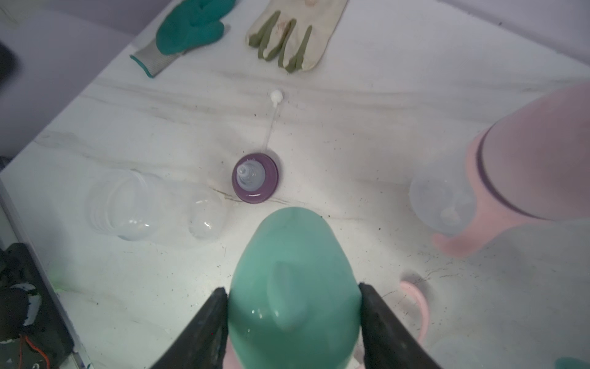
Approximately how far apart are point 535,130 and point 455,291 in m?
0.20

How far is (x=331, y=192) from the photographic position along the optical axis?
282 mm

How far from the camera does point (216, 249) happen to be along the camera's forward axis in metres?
0.29

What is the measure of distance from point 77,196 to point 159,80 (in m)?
0.23

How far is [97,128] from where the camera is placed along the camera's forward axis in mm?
377

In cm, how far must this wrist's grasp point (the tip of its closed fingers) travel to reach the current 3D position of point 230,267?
20.9

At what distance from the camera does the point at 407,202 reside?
26.5cm

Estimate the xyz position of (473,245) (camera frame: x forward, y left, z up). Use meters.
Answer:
(0.154, -0.136, -0.046)

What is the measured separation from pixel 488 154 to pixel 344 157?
168 millimetres

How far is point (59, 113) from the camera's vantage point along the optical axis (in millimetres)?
409

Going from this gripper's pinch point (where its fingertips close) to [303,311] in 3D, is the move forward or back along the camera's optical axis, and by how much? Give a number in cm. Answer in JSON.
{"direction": "back", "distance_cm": 2.1}

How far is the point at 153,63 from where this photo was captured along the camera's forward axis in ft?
1.28

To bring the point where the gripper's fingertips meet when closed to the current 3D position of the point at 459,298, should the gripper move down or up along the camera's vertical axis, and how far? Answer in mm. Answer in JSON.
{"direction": "down", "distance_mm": 73}

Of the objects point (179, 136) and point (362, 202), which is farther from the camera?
point (179, 136)

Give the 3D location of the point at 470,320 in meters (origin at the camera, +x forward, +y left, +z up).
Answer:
(0.225, -0.195, -0.142)

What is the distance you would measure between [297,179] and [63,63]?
19.34 inches

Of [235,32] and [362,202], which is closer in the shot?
[362,202]

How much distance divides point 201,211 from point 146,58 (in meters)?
0.31

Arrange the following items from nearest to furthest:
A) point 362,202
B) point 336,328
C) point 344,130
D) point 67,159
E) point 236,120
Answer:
point 336,328 < point 362,202 < point 344,130 < point 236,120 < point 67,159

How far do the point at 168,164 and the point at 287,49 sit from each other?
26.1cm

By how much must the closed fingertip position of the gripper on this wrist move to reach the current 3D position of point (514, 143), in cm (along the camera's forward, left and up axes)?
(2.4, -12.8, 7.0)

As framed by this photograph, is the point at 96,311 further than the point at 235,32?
No

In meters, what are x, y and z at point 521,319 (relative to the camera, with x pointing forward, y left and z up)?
(0.219, -0.243, -0.137)

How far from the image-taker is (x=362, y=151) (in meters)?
0.29

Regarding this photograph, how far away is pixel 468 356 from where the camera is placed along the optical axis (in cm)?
21.8

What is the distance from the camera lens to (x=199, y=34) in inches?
14.71

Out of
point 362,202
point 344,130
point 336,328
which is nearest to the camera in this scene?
point 336,328
